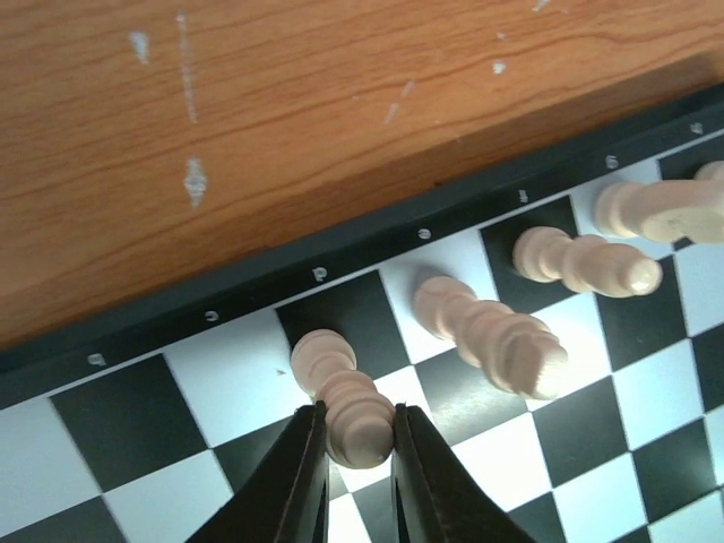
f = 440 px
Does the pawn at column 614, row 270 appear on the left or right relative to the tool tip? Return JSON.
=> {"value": "right"}
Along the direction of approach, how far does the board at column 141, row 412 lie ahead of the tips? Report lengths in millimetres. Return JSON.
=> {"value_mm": 21}
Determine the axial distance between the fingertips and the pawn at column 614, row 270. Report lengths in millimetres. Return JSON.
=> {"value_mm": 16}
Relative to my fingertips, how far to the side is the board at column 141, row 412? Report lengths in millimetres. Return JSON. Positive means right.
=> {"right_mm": -60}
